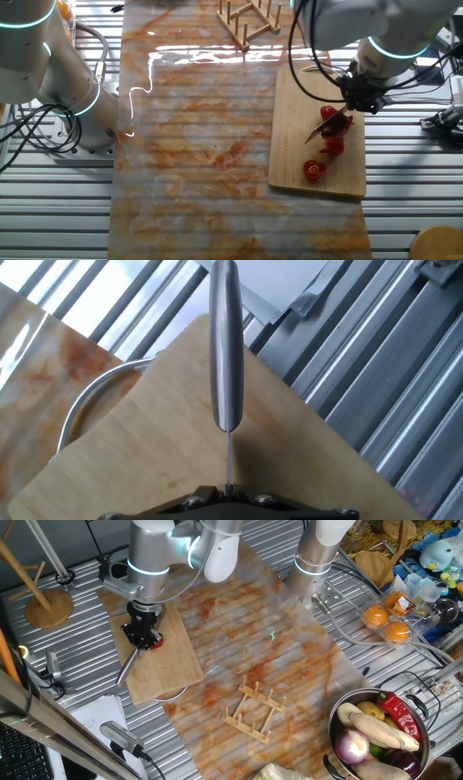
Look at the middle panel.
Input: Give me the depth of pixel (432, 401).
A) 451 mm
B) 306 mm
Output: B) 306 mm
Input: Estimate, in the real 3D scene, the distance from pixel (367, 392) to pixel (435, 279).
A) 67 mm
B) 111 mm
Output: B) 111 mm
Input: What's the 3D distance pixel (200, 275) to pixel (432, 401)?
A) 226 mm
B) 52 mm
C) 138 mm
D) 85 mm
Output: A) 226 mm
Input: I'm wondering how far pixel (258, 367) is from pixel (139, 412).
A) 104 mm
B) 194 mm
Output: A) 104 mm
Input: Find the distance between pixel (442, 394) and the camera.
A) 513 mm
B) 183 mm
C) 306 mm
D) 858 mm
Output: C) 306 mm
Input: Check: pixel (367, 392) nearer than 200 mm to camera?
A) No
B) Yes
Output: A) No
